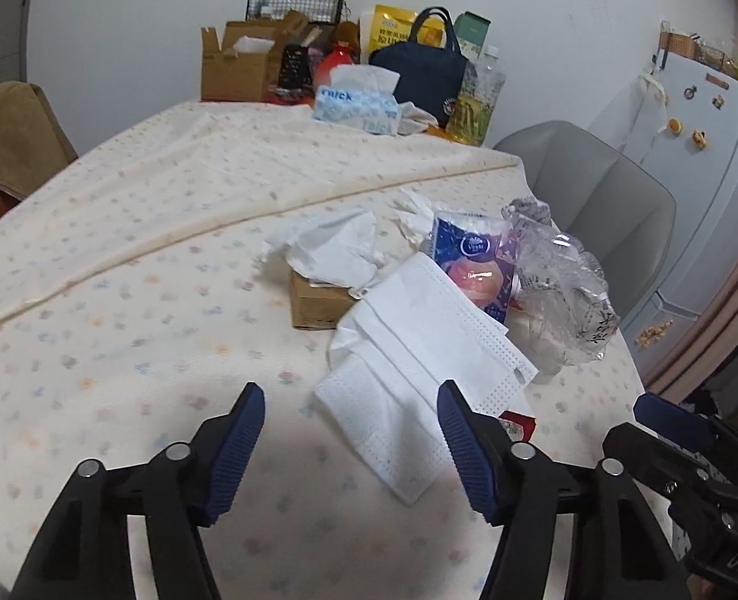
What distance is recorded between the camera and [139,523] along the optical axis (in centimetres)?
8.9

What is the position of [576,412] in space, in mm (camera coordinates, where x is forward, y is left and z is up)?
(188, -146, -78)

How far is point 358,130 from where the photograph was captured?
461mm

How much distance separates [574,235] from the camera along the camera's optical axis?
0.615 m

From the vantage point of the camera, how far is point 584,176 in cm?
59.2

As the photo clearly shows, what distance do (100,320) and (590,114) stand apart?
141.0 cm

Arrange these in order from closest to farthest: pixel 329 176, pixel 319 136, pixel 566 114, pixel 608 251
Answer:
pixel 329 176 → pixel 319 136 → pixel 608 251 → pixel 566 114

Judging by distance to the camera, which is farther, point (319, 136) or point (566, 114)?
point (566, 114)

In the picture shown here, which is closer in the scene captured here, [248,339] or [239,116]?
[248,339]

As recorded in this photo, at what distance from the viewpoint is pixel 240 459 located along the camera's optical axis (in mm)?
84

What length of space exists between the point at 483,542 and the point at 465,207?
1.095 ft

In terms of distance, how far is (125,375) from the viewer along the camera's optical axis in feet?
0.441

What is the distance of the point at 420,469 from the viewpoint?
0.463 ft

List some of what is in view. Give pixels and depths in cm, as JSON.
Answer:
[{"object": "table", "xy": [135, 228], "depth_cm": 20.6}]

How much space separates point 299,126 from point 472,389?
1.342ft

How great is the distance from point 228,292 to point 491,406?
0.164 metres

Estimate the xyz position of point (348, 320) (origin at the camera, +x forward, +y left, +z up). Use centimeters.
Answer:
(17.0, 1.1, -1.0)

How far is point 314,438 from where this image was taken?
5.64 inches
